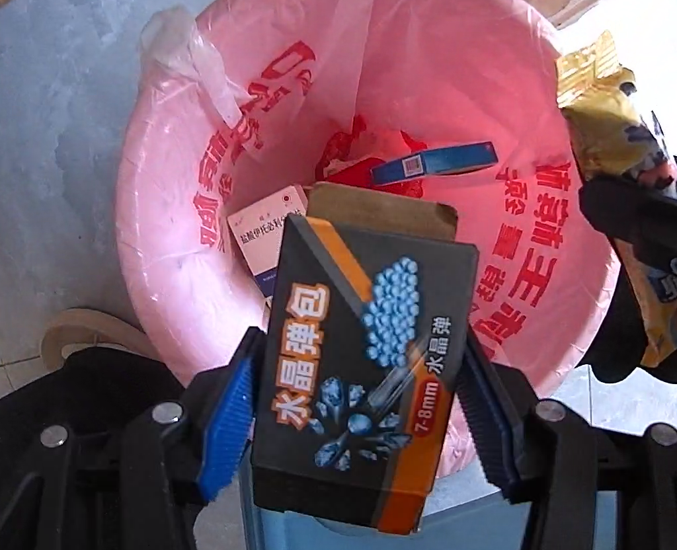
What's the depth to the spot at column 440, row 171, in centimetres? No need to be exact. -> Roughly 29 cm.
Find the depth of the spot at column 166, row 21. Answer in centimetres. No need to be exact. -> Depth: 14 cm.
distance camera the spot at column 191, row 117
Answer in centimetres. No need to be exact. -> Looks like 18 cm.
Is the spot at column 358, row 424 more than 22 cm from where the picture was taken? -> No
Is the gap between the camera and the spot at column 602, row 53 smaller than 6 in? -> Yes
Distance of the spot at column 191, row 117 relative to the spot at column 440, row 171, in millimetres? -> Around 188 mm.
